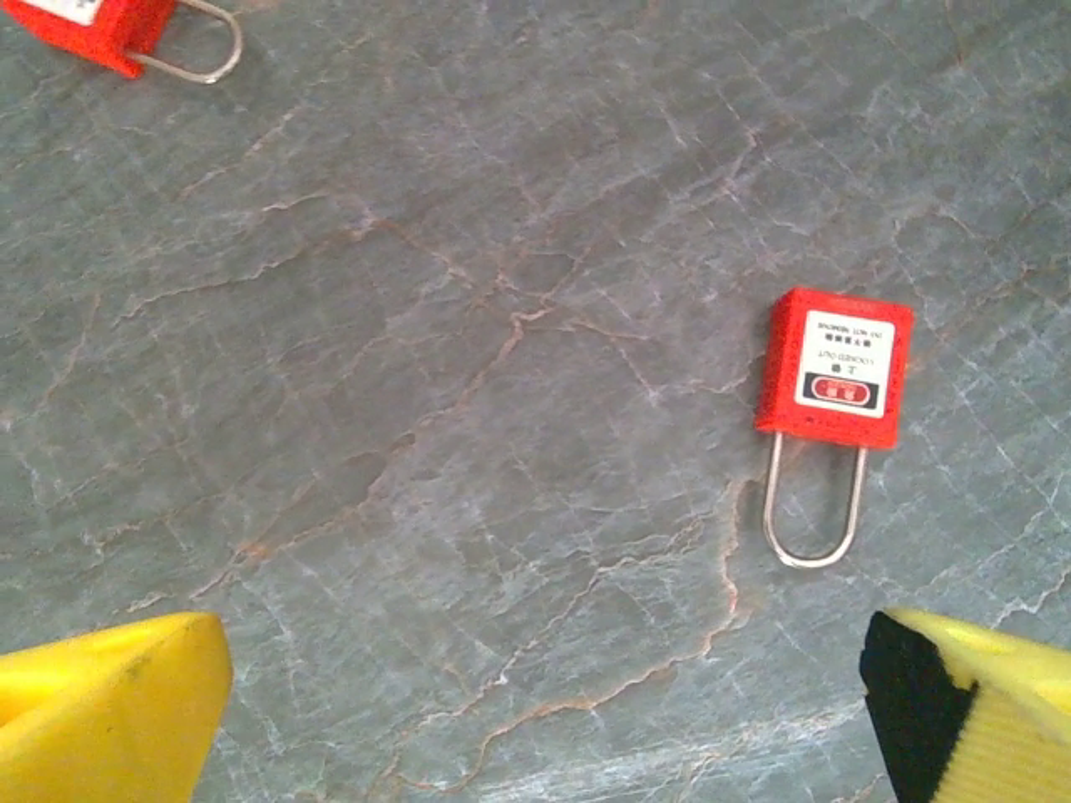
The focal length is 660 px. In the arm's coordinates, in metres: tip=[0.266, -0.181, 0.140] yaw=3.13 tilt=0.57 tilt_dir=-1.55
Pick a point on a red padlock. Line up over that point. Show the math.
Red padlock: pixel (117, 34)
Where the gripper would land: (548, 553)
Gap right in the picture ≈ -0.151 m
Gap up in the picture ≈ 0.185 m
Picture right, in the arm's axes = (cos(yaw), sin(yaw)) = (cos(3.13), sin(3.13)) = (-1.000, 0.012)
Picture up, in the arm's axes = (-sin(yaw), cos(yaw)) = (-0.012, -1.000)
Move = gap right * picture right + gap up * picture up = -0.151 * (-1.000, 0.012) + 0.185 * (-0.012, -1.000) = (0.149, -0.187) m
New position = tip + move = (0.266, -0.181) + (0.149, -0.187) = (0.415, -0.368) m
Length of the move = sqrt(0.149^2 + (-0.187)^2) = 0.239 m
Lined up before moving (within 0.02 m)? 0.239 >= 0.02, so no
